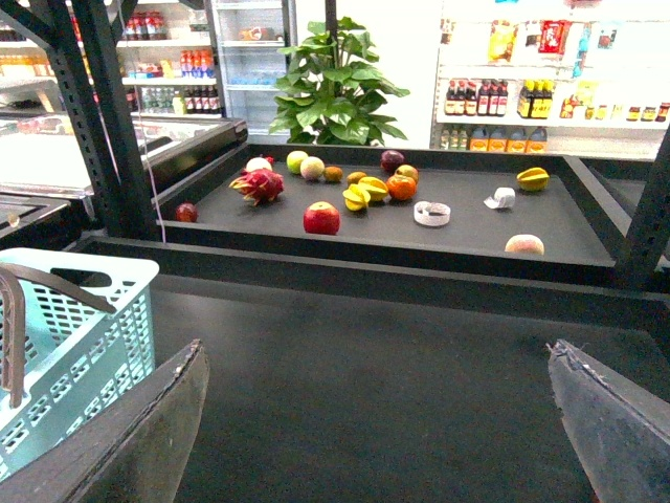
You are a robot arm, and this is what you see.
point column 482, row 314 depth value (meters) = 0.78
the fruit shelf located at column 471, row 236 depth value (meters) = 1.04
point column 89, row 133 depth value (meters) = 0.83
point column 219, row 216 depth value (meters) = 1.15
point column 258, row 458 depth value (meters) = 0.54
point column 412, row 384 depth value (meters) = 0.64
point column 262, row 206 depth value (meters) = 1.20
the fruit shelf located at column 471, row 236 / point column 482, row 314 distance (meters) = 0.32
